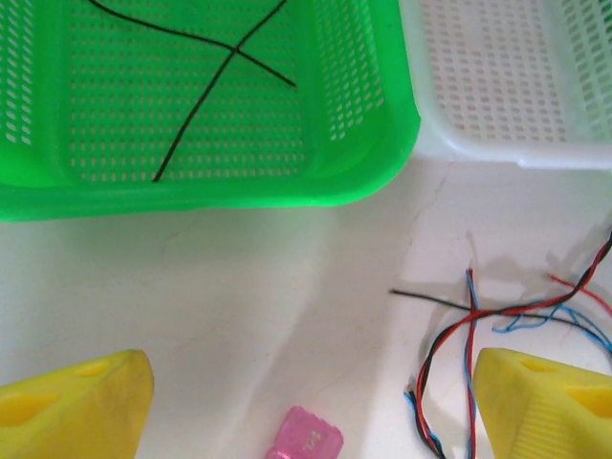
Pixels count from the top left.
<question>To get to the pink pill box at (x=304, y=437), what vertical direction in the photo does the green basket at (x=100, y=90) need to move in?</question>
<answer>Down.</answer>
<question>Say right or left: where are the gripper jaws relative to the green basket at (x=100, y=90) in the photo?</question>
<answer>Right.</answer>
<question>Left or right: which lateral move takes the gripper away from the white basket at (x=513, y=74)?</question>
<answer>Left.</answer>
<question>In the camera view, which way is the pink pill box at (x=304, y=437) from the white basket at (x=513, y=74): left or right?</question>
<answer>Left.</answer>
